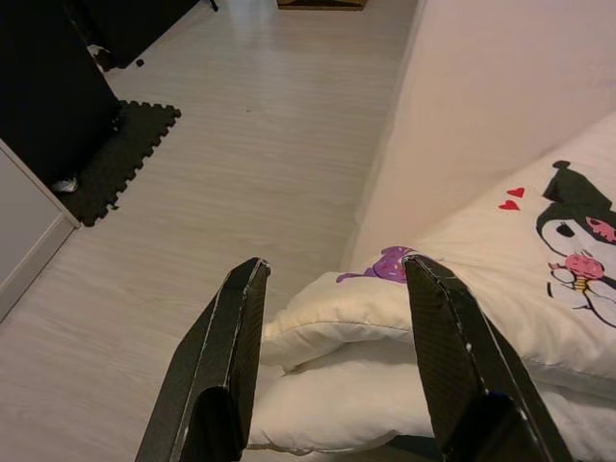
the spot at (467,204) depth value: 51.3 cm
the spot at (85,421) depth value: 86.7 cm
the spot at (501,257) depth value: 41.8 cm
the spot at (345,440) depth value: 34.8 cm
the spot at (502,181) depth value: 53.7 cm
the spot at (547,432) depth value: 6.4 cm
